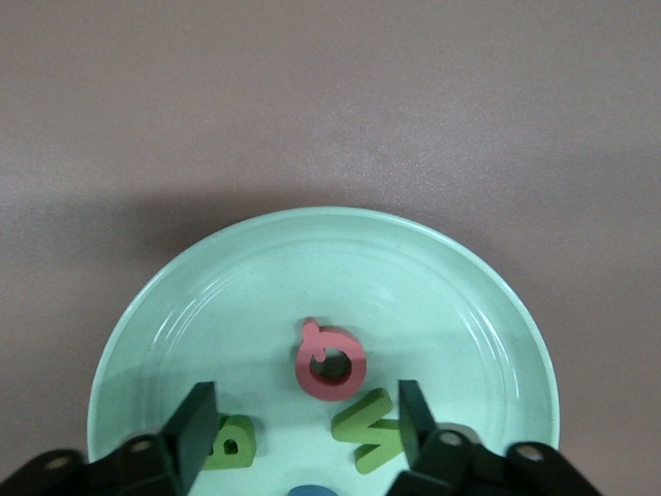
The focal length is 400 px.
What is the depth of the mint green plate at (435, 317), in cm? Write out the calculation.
Physical span ≈ 18.3 cm
Edge pixels: (104, 351), (546, 351)
Apparent span = 546 - 104 = 442 px
Distance = focal length · physical span / apparent span = 400 · 18.3 / 442 = 16.6 cm
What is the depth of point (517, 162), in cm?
18.1
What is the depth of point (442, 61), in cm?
17.4
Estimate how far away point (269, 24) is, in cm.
16.9
